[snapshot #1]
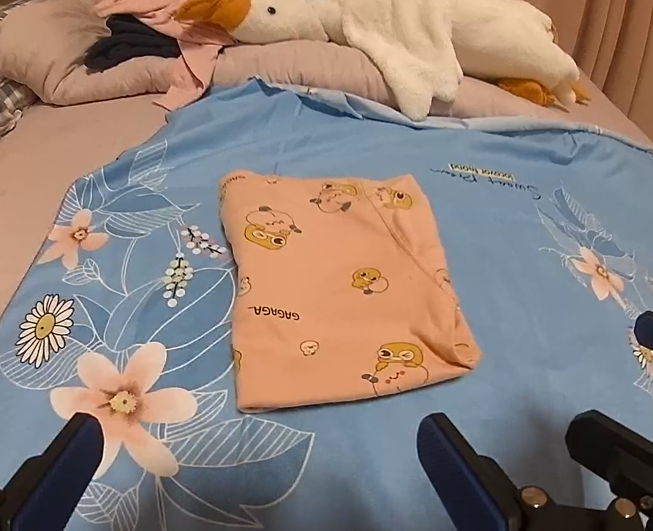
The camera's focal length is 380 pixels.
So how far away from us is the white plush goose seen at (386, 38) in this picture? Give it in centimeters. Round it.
57 centimeters.
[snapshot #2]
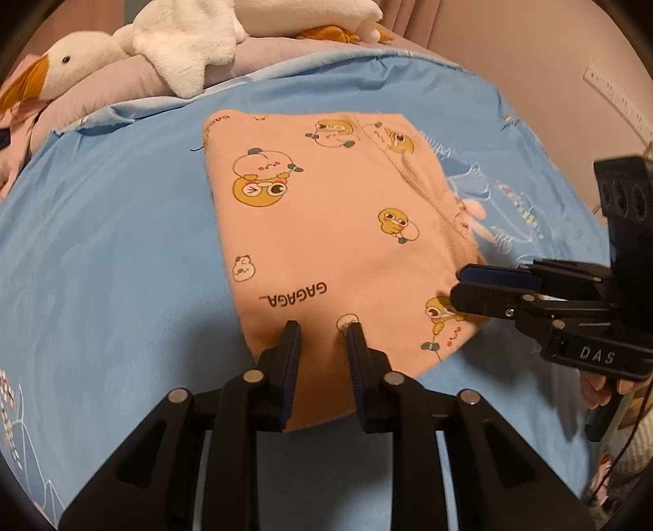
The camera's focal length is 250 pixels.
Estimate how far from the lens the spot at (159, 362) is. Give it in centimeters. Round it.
11 centimeters.
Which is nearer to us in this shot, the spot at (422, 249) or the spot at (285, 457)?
The spot at (285, 457).
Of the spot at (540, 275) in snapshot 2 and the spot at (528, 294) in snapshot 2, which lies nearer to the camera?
The spot at (528, 294) in snapshot 2.
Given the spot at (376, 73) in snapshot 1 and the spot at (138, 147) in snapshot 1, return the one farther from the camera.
The spot at (376, 73) in snapshot 1.
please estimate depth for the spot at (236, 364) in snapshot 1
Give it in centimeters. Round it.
23 centimeters.
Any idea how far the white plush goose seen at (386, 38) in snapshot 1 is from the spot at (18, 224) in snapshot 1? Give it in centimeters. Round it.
63 centimeters.
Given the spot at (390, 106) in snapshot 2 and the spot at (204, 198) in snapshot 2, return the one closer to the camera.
The spot at (204, 198) in snapshot 2.
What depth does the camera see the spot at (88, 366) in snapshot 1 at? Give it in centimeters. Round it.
23 centimeters.
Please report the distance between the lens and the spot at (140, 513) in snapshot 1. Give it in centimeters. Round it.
17 centimeters.
